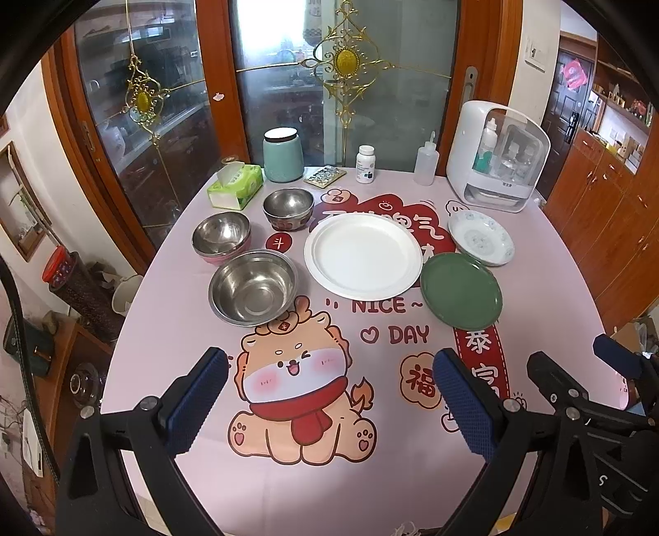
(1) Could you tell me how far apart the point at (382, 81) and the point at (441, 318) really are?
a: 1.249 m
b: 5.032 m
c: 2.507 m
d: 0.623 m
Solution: d: 0.623 m
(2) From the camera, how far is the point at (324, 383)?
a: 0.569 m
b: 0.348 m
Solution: b: 0.348 m
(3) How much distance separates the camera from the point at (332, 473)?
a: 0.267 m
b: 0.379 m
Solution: a: 0.267 m
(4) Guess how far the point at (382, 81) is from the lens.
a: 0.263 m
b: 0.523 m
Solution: b: 0.523 m
